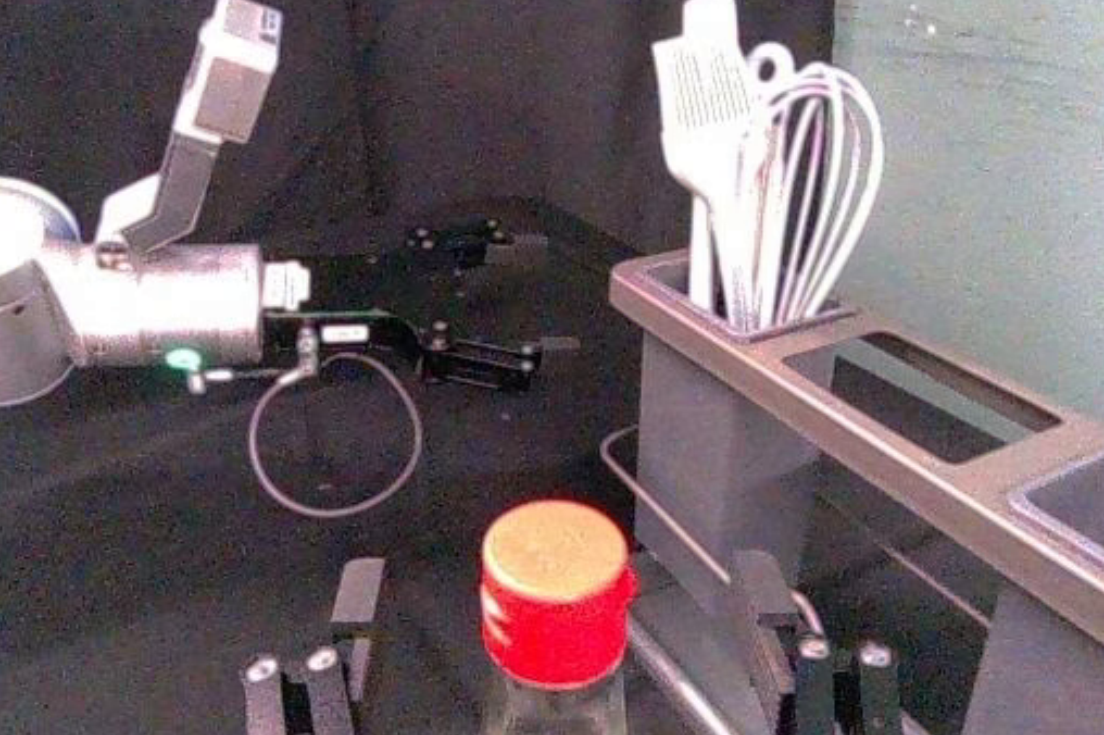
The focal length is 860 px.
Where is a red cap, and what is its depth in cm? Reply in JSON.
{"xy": [557, 579], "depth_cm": 16.1}
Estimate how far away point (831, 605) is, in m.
0.383
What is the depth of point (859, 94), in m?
0.256
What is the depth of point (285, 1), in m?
0.748
